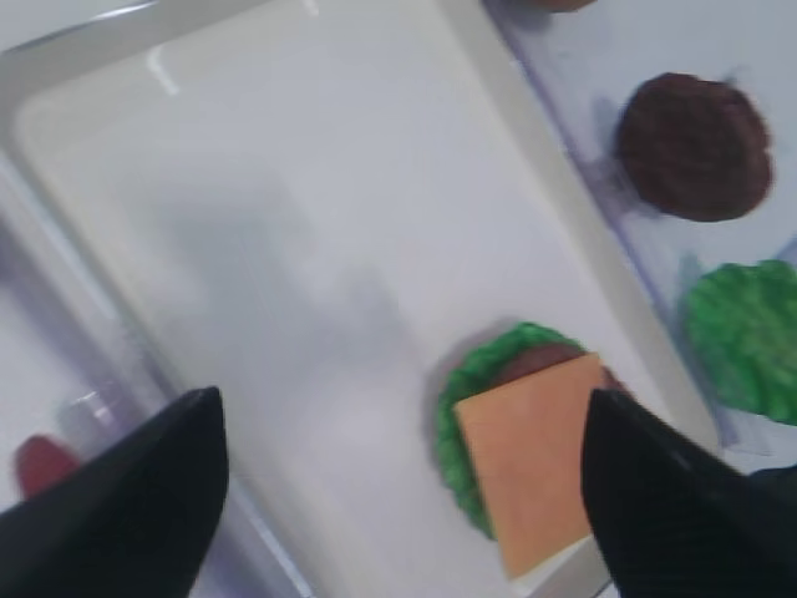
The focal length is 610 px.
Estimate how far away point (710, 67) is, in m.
0.421
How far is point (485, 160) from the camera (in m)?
0.350
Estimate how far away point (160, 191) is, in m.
0.289
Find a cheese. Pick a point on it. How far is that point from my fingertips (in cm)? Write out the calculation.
Where the fingertips would meet: at (405, 412), depth ≈ 12.1 cm
Cheese: at (521, 426), depth ≈ 28.7 cm
Ahead = object depth − fingertip depth = 28.7 − 12.1 = 16.6 cm
Right of the fingertips ≈ 5.6 cm
Down from the fingertips ≈ 4.5 cm
Distance = √(ahead² + right² + down²) = √(16.6² + 5.6² + 4.5²) = 18.1 cm
